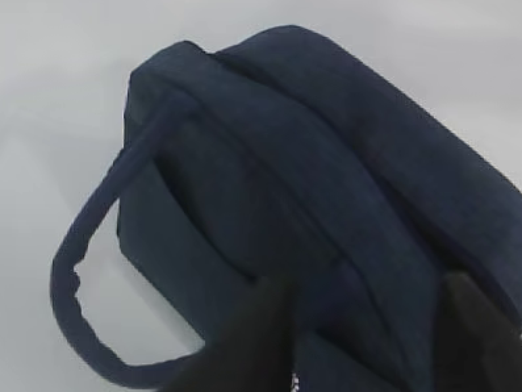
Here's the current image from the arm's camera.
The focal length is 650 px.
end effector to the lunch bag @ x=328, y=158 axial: 17 cm
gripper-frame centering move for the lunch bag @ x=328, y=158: left: 1 cm, then down: 3 cm
